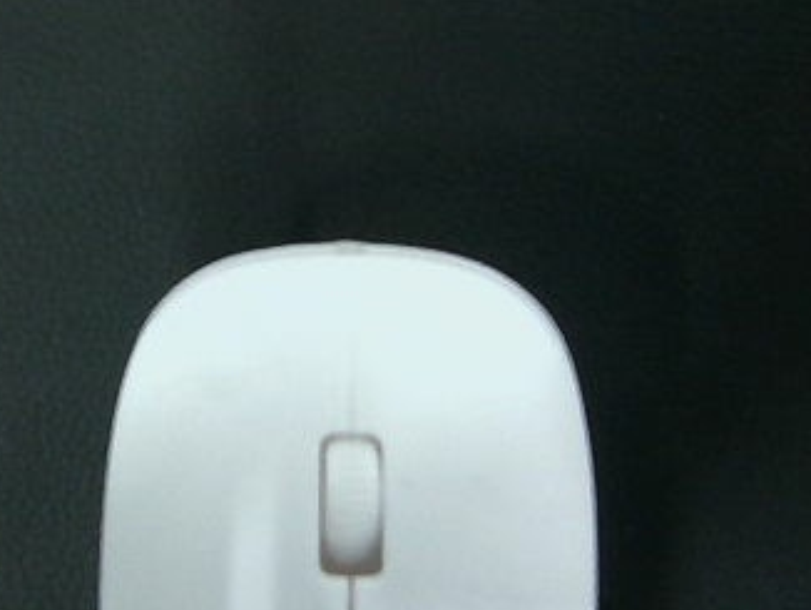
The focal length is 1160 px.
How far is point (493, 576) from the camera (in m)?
0.14
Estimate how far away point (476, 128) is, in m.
0.17
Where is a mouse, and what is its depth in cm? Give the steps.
Pixel: (349, 561)
Endpoints: (103, 545), (595, 545)
Apparent size = 595 - 103 = 492 px
Real size ~ 6.0 cm
Depth = focal length * real size / apparent size = 1160 * 6.0 / 492 = 14.1 cm
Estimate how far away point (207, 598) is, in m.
0.14
